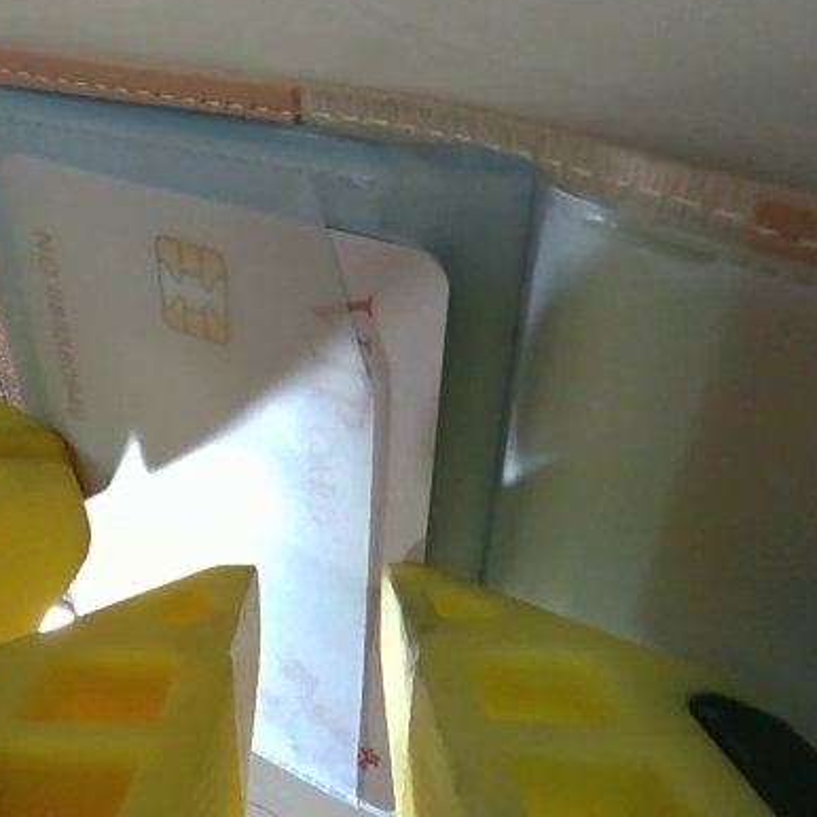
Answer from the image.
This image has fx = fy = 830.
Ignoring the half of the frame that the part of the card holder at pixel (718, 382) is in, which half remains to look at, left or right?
Left
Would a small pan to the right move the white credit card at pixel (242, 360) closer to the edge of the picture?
Yes
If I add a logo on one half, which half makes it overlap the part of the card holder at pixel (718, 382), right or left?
Right
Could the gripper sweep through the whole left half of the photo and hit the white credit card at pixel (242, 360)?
Yes
